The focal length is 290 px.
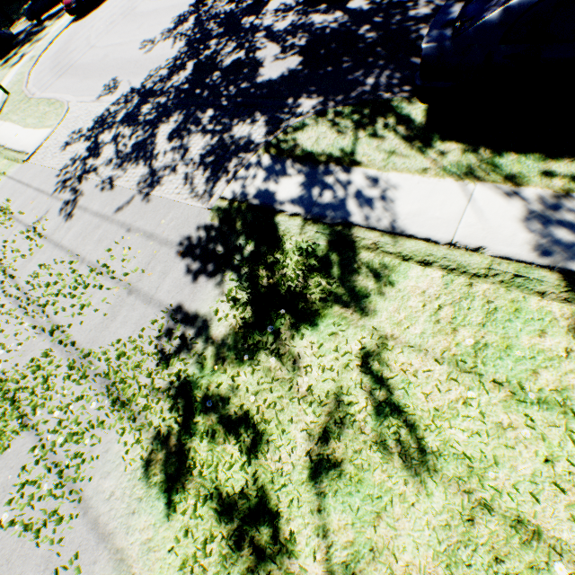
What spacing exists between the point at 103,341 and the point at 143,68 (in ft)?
38.6

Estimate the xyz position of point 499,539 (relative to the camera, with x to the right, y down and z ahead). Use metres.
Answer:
(1.85, 2.19, 2.50)

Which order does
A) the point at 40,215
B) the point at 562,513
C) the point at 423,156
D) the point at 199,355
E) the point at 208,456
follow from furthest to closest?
the point at 40,215 > the point at 423,156 > the point at 199,355 > the point at 208,456 > the point at 562,513

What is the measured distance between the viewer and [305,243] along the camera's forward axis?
4.71m

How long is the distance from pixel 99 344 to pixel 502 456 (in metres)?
5.97

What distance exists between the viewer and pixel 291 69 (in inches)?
297

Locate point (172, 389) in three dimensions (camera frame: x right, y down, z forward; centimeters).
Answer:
(-169, 150, 424)

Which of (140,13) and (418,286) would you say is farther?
(140,13)

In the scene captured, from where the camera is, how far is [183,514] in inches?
133

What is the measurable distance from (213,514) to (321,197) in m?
4.70

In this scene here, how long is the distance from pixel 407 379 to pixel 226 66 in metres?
10.2

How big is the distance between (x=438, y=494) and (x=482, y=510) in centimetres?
35

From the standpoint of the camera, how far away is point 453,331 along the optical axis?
340 centimetres

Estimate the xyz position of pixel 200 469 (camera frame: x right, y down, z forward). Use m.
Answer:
(-1.08, 2.26, 3.57)

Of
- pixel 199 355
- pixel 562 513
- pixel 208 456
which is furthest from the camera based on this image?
pixel 199 355

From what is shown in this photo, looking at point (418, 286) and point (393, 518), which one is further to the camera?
point (418, 286)

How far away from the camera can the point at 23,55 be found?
70.1 feet

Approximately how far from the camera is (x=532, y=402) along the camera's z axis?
9.40 ft

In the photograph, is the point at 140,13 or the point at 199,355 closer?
the point at 199,355

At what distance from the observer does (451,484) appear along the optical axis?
2.77 metres

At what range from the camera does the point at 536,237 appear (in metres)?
3.50

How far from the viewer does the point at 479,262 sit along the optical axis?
141 inches

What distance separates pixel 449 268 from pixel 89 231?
7.79 metres
